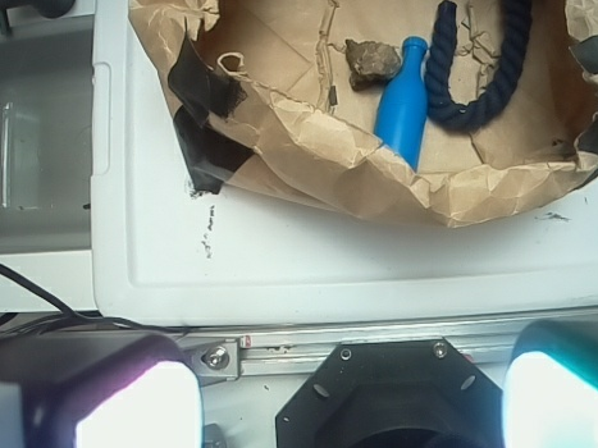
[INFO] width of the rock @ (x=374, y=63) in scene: 3 centimetres
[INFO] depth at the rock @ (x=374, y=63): 28 centimetres
